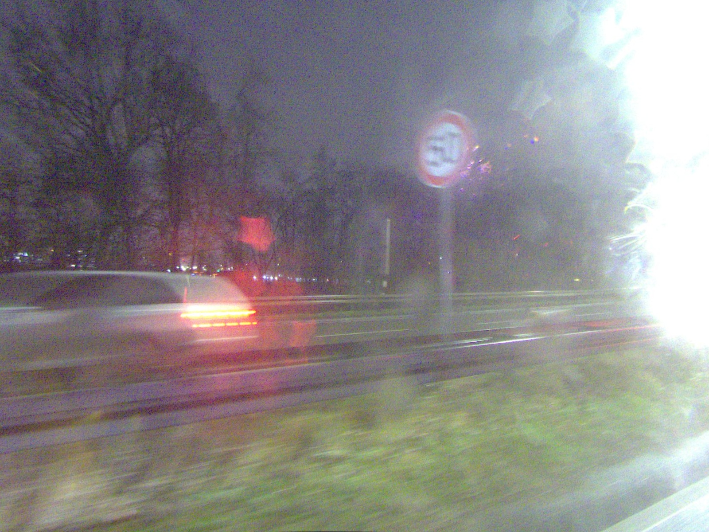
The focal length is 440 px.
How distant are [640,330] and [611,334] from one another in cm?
87

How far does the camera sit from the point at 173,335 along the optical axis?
5594 millimetres

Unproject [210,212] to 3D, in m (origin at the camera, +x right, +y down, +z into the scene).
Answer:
(-7.19, -2.59, 21.44)

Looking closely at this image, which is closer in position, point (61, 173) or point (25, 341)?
point (25, 341)

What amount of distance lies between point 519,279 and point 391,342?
29.2 meters

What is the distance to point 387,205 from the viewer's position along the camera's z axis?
147 feet

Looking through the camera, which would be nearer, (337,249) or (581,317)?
(581,317)

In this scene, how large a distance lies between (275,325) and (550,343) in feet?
12.1

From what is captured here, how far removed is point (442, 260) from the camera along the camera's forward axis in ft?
92.3

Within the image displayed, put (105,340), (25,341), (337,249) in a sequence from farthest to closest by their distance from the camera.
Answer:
(337,249) → (105,340) → (25,341)

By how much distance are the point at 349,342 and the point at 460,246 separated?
21380mm

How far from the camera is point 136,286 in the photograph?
5.24 metres

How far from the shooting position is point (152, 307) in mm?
5504

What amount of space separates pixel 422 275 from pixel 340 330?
13.5 metres

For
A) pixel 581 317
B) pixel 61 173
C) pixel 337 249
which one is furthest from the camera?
pixel 61 173

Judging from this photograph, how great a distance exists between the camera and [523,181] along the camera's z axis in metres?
33.9

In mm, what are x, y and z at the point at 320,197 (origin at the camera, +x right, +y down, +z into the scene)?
(-3667, -7028, 46247)

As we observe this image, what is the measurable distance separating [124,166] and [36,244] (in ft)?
24.5

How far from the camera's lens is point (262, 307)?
20.9 feet

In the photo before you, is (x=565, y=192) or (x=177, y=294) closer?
(x=177, y=294)

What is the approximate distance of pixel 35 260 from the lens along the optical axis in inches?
815

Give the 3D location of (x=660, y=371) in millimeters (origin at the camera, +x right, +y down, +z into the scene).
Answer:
(4290, 1427, 6372)

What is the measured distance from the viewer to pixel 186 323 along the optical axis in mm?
5708
